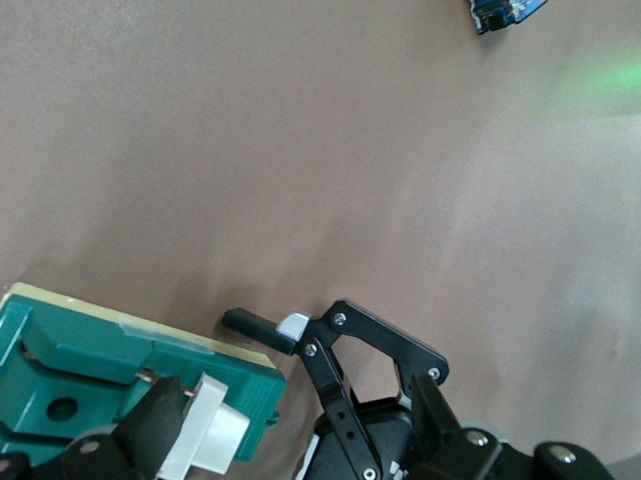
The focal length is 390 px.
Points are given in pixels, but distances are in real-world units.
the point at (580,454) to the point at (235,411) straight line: 118 millimetres
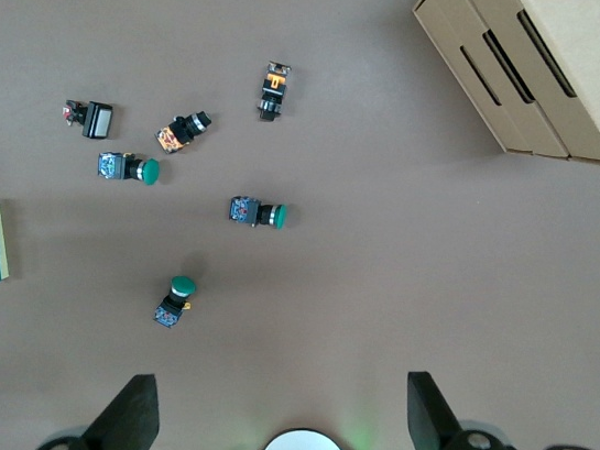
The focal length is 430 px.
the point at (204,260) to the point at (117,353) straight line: 227 millimetres
